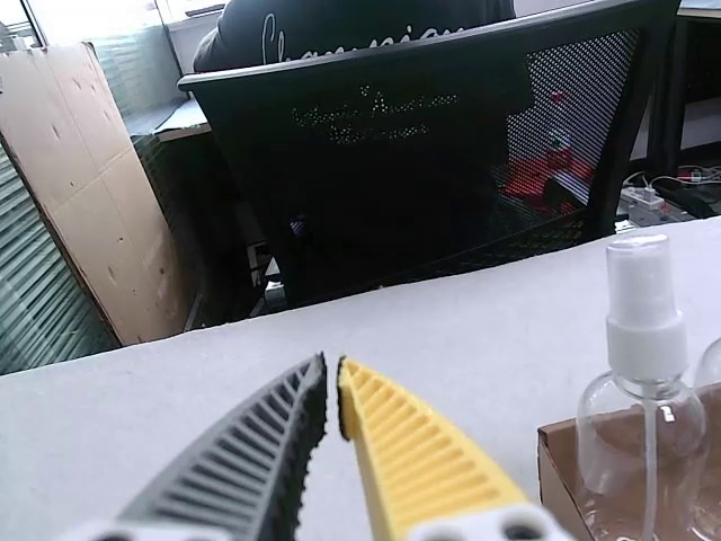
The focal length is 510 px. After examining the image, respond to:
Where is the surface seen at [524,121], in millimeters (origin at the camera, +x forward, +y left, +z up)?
(526, -169, 156)

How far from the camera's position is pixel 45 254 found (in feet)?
2.64

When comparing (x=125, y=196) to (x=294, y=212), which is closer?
(x=294, y=212)

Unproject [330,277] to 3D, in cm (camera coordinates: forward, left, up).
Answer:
(64.9, 3.8, -0.7)

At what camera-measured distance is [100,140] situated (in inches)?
39.02

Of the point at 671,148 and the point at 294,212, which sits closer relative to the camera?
the point at 294,212

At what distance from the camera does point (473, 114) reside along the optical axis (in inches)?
20.27

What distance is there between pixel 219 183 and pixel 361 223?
112.4 cm

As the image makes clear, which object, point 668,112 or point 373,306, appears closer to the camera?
point 373,306

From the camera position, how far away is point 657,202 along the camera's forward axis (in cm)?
166.6

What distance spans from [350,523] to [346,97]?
37.1 centimetres

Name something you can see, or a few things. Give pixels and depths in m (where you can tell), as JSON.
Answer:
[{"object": "black mesh chair", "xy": [451, 148]}, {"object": "cardboard sheet", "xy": [79, 192], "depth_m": 0.883}]

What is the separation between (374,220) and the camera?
1.964 feet

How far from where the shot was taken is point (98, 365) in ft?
1.36

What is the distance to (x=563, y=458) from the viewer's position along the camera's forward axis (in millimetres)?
218

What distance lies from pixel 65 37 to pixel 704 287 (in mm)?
1149

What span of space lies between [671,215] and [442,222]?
131.5 centimetres

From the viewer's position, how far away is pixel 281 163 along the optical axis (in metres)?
0.54
